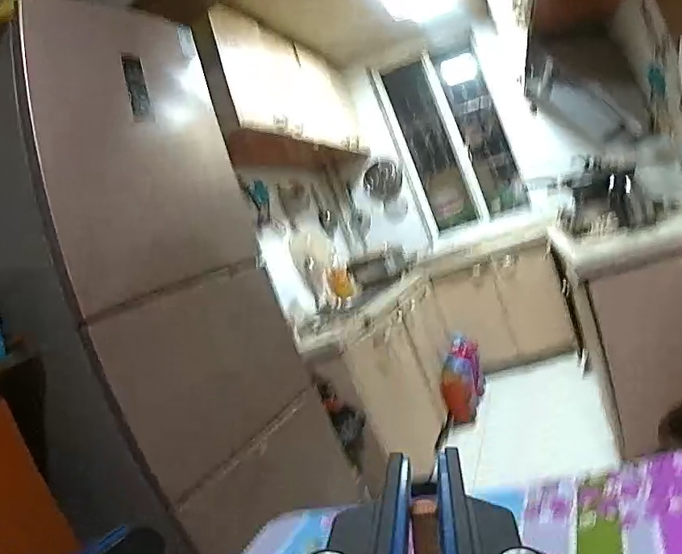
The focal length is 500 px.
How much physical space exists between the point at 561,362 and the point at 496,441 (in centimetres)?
87.0

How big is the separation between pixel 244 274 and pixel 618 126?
5.721 ft

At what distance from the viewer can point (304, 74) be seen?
8.723 ft

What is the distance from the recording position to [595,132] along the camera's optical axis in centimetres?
220.7

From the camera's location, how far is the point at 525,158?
3.134m

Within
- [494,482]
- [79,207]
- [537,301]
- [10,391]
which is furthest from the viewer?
[537,301]

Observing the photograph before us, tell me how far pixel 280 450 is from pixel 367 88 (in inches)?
114.41

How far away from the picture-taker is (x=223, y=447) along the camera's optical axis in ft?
2.993

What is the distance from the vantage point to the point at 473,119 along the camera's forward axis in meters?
3.254

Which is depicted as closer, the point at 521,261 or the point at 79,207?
the point at 79,207

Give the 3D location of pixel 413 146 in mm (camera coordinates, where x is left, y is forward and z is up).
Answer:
(-489, 3397, 931)

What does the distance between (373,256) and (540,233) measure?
985 mm

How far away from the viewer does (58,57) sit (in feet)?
2.610

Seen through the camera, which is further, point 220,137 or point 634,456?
point 634,456

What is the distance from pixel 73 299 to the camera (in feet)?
2.455

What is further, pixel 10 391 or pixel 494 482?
pixel 494 482

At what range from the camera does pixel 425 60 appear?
3.245 metres

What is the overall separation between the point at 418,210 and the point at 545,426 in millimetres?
1793

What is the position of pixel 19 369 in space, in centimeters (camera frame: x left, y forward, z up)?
(69.2, 87.6, -16.2)

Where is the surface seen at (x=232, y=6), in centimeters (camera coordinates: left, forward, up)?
(54.9, 203.6, 127.3)

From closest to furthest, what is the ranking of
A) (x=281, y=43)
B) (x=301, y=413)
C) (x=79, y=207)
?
(x=79, y=207) < (x=301, y=413) < (x=281, y=43)

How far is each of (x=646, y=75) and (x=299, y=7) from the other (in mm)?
1680

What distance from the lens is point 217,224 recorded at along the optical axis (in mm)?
1119
